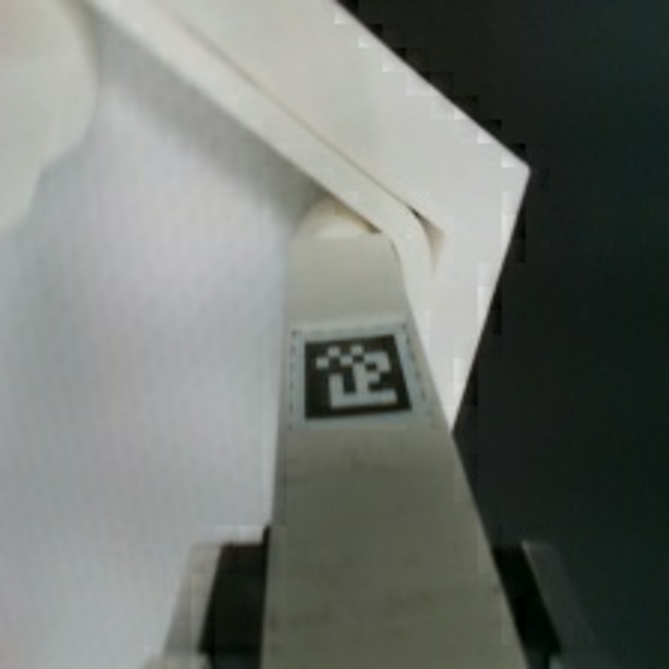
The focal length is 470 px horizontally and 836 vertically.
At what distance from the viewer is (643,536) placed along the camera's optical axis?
217 mm

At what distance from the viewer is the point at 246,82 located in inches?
5.37

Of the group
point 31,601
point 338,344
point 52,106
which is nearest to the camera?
point 338,344

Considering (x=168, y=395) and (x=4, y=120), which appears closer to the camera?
(x=4, y=120)

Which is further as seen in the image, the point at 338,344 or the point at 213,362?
the point at 213,362

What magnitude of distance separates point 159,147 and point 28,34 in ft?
0.171

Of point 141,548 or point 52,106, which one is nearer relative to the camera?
point 52,106

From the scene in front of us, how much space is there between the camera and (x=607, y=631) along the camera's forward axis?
0.226 meters

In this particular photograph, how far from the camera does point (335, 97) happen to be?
0.140m

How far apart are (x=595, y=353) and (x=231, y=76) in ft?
0.516

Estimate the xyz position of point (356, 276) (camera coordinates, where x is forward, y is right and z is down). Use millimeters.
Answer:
(115, 4, -7)

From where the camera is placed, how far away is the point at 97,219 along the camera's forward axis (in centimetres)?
16.5

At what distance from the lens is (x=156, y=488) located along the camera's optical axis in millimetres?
186

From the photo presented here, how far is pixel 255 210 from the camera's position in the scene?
0.556 ft

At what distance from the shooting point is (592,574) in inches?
8.61

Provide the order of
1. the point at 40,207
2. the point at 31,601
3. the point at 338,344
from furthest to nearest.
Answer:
the point at 31,601 → the point at 40,207 → the point at 338,344

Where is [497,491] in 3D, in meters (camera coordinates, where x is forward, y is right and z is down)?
(0.205, 0.068, 0.039)

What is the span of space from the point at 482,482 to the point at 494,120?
0.280 ft

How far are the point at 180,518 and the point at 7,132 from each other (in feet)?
0.349

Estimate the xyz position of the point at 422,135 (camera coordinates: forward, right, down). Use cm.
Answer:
(14.5, 2.6, -3.3)

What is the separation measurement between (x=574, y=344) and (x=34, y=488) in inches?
8.50

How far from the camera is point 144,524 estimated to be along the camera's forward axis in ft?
0.617
